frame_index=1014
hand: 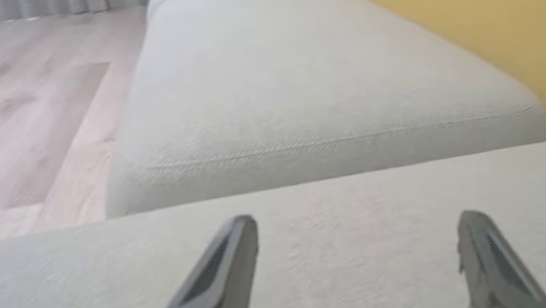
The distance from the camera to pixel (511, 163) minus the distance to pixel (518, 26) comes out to -342mm.
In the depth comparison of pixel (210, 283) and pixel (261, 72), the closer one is pixel (210, 283).
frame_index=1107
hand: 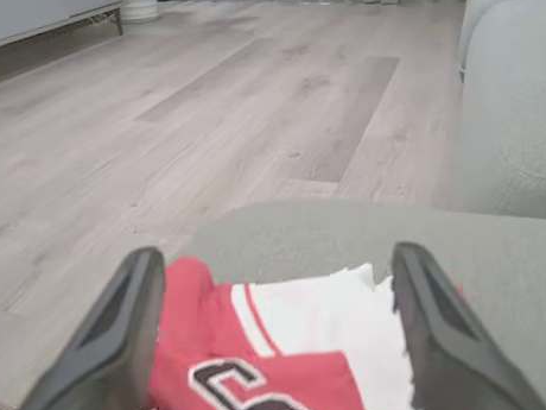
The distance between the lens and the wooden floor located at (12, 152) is 1630mm.
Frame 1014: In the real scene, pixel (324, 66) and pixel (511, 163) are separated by 364mm, point to point.
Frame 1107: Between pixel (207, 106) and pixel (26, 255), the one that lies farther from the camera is pixel (207, 106).
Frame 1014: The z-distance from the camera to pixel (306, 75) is 689mm.
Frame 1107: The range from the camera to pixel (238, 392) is 212mm.
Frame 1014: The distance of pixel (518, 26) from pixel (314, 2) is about 586mm.
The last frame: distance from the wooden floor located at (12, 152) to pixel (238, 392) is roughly 1605mm
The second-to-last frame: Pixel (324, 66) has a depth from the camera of 710mm.
